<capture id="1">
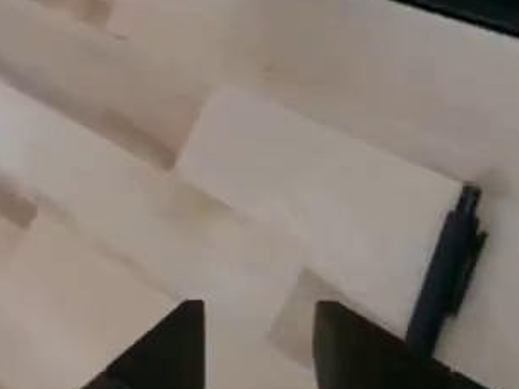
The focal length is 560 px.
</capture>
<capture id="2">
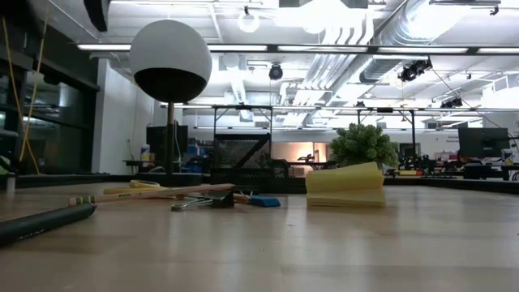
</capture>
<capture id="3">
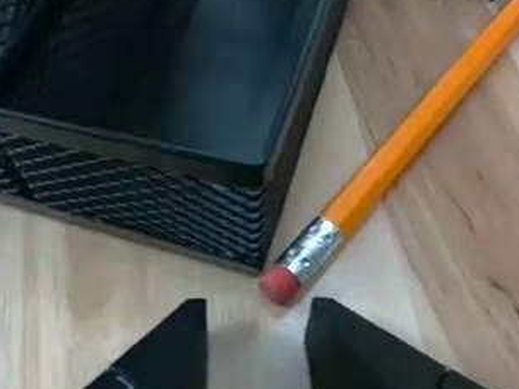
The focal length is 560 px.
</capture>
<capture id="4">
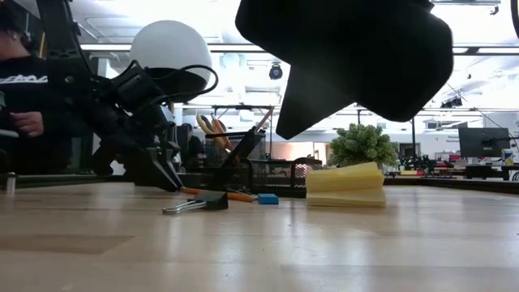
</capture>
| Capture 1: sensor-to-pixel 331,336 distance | 0.09 m |
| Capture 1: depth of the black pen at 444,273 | 0.18 m |
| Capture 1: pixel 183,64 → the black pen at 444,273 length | 0.13 m |
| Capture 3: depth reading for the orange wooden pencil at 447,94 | 0.12 m |
